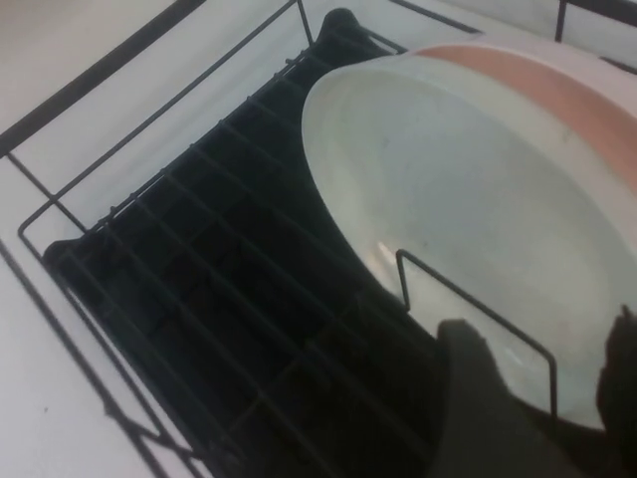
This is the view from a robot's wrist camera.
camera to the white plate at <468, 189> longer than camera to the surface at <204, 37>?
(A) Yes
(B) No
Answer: (B)
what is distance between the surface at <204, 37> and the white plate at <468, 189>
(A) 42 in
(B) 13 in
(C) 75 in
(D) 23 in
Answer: (B)
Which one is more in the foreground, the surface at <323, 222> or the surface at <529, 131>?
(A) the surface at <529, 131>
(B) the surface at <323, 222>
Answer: (A)
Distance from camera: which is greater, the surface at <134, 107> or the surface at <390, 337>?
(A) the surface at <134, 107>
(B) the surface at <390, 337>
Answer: (A)
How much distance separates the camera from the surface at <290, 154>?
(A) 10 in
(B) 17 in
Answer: (B)
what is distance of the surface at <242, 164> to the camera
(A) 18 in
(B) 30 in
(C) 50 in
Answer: (A)
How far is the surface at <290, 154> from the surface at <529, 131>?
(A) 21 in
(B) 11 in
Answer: (B)
